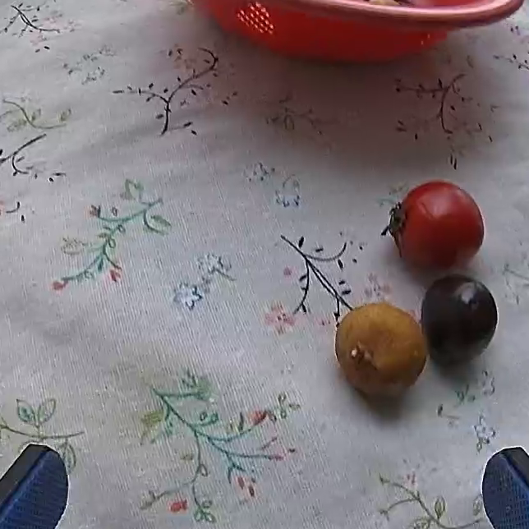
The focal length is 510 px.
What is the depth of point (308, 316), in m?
0.169
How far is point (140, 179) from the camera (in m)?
0.182
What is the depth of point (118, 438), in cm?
14.3
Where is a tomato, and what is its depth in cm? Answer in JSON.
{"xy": [437, 227], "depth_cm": 16.1}
